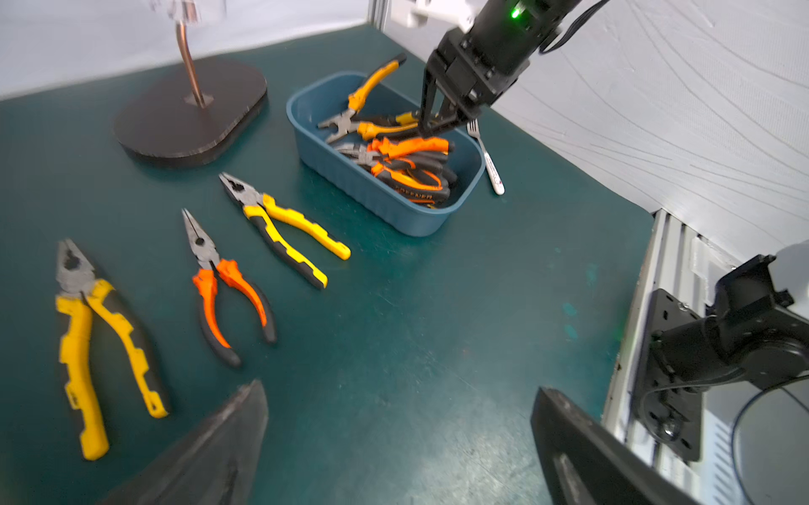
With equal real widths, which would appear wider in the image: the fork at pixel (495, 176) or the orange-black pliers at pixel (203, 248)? The orange-black pliers
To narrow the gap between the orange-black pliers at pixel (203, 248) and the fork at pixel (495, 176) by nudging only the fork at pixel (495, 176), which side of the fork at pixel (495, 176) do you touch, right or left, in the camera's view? Right
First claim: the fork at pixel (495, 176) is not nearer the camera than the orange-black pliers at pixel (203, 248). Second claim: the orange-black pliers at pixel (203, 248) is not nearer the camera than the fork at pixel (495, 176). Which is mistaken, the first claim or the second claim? The second claim
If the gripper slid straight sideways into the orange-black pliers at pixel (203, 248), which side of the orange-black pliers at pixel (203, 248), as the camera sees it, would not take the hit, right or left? Left
